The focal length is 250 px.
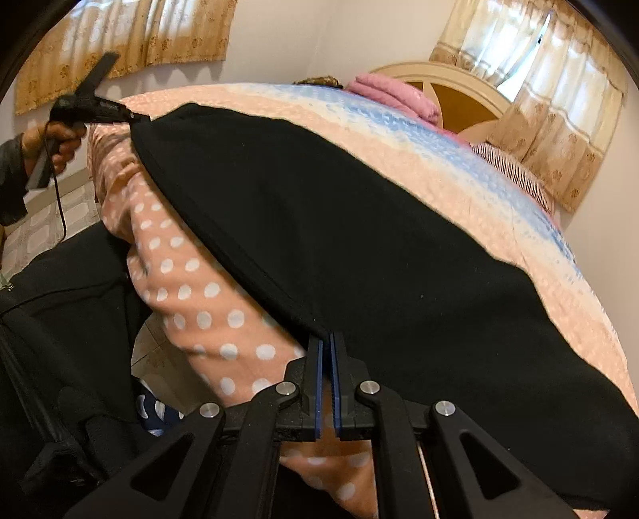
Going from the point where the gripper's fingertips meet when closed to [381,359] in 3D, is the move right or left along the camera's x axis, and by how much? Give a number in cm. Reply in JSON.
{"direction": "right", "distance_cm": 3.0}

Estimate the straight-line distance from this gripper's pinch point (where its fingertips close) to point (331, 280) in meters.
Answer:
0.036

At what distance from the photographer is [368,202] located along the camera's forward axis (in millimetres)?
184

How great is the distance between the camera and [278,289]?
0.414ft

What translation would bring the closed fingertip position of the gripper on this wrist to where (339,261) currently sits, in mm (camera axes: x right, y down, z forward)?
(10, -45, 18)

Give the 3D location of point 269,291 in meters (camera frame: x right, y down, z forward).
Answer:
(-0.026, 0.008, 0.124)

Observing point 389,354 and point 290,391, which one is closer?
point 290,391

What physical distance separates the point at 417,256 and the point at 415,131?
82.9 cm

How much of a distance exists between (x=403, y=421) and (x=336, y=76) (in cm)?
246.9

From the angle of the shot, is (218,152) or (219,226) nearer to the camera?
(219,226)

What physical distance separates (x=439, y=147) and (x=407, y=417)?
2.779 feet

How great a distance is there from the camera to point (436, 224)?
18.8cm

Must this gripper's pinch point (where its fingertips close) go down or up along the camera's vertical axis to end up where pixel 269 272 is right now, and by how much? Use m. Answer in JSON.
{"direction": "up", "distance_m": 0.039}

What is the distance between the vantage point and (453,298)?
0.148m

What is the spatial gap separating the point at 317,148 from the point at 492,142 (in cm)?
177.5

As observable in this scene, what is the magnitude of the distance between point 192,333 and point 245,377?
0.037 metres

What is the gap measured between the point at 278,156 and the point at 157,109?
44.4 centimetres

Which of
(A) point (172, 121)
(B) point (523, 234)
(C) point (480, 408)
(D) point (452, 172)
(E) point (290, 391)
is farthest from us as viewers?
(D) point (452, 172)

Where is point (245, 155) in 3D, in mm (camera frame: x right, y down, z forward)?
(-68, -109, 197)

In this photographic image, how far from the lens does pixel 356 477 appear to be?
0.082m

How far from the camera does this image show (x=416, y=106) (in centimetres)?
117.6

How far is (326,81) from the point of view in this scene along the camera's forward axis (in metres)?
1.481

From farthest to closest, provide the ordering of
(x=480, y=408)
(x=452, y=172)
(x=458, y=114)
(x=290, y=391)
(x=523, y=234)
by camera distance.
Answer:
(x=458, y=114), (x=452, y=172), (x=523, y=234), (x=480, y=408), (x=290, y=391)

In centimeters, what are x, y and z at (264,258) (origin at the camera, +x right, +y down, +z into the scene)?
(-3.2, -1.0, 13.8)

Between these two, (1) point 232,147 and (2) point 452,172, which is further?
(2) point 452,172

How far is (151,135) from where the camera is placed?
20.9 centimetres

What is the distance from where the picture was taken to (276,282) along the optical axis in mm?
130
